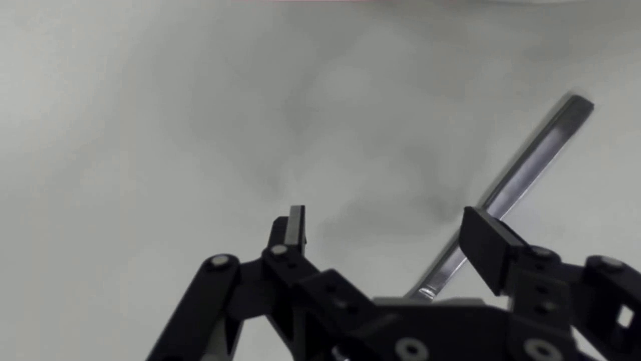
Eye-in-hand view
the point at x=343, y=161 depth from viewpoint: 17 cm
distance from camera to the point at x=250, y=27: 16 cm
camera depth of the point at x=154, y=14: 16 cm
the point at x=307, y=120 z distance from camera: 17 cm
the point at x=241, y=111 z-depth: 17 cm
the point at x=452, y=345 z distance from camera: 8 cm
